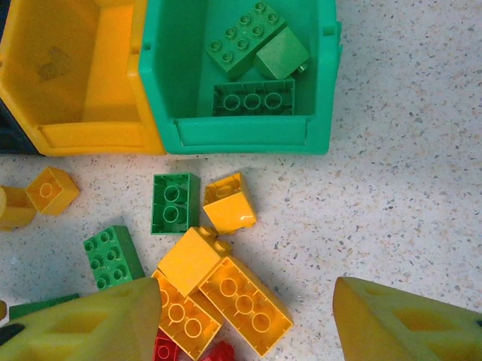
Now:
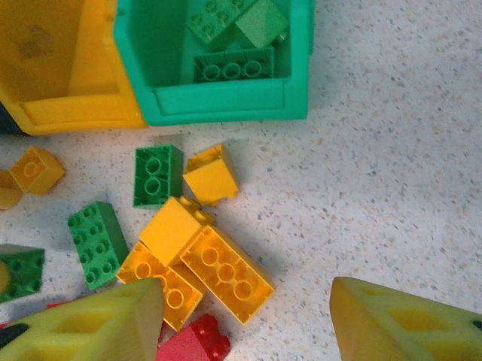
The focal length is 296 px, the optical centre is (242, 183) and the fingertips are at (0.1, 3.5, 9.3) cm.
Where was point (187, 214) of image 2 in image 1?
[207, 245]
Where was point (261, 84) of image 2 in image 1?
[284, 121]
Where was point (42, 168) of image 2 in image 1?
[58, 190]
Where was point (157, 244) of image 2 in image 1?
[176, 273]
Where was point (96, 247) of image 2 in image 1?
[113, 273]
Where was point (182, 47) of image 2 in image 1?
[200, 72]
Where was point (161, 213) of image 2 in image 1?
[180, 243]
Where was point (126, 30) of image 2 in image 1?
[152, 64]
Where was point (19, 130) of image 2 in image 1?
[35, 151]
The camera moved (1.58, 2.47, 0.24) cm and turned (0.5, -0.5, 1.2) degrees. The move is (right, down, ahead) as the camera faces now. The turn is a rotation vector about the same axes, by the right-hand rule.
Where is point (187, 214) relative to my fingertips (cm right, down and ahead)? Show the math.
Same point in image 1: (207, 245)
Lens distortion: small
Without the rotation = (207, 245) rotated by (-0.5, 0.5, -1.2) degrees = (211, 248)
Parallax in y = 248 - 214 = 34 px
Pixels from centre = 248 - 183 = 65 px
Depth = (focal length * move down - pixels from centre * move ahead) / parallax = (296 * 2.47 - 65 * 0.24) / 34 = (731.12 - 15.6) / 34 = 715.52 / 34 = 21.0 cm
Right of the camera = (x - centre x) * depth / focal length = (187 - 242) * 21.0 / 296 = -3.9 cm
Down from the camera = (y - centre y) * depth / focal length = (214 - 183) * 21.0 / 296 = 2.2 cm
Offset = (right, down, depth) - fingertips = (-3.9, 2.2, 21.0) - (0.1, 3.5, 9.3) = (-4.0, -1.3, 11.7) cm
Would the fingertips close on that exact spot? no
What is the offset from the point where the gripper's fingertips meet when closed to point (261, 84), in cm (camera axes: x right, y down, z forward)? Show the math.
Same point in image 1: (284, 121)
Lens distortion: small
Without the rotation = (284, 121) rotated by (-0.5, 0.5, -1.2) degrees = (285, 123)
Parallax in y = 123 - 84 = 39 px
Pixels from centre = 123 - 183 = -60 px
Depth = (focal length * move down - pixels from centre * move ahead) / parallax = (296 * 2.47 - (-60) * 0.24) / 39 = (731.12 - (-14.4)) / 39 = 745.52 / 39 = 19.1 cm
Right of the camera = (x - centre x) * depth / focal length = (261 - 242) * 19.1 / 296 = 1.2 cm
Down from the camera = (y - centre y) * depth / focal length = (84 - 183) * 19.1 / 296 = -6.4 cm
Offset = (right, down, depth) - fingertips = (1.2, -6.4, 19.1) - (0.1, 3.5, 9.3) = (1.1, -9.9, 9.8) cm
Would the fingertips close on that exact spot? no
